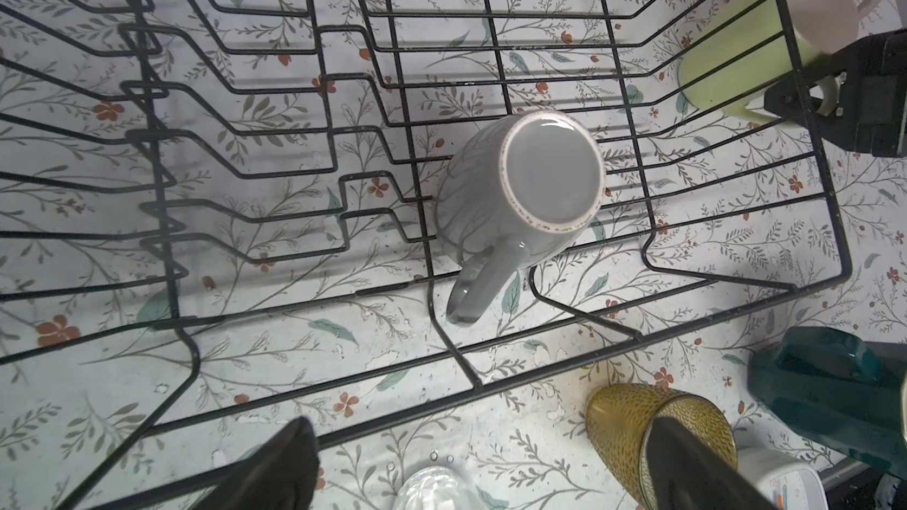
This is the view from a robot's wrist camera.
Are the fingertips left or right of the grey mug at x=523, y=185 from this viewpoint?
left

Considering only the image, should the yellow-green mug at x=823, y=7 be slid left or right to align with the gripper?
left

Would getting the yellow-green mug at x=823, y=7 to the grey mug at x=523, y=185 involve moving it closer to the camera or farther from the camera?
closer

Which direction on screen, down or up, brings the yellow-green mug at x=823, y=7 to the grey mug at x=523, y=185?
down

